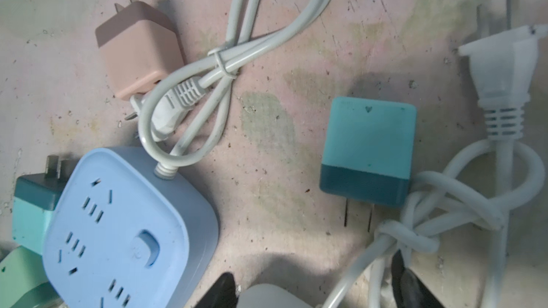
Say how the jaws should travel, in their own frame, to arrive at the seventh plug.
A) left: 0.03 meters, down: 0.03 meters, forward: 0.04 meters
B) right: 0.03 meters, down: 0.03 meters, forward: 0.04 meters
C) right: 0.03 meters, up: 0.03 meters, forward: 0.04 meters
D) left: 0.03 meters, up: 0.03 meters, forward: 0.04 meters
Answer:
C)
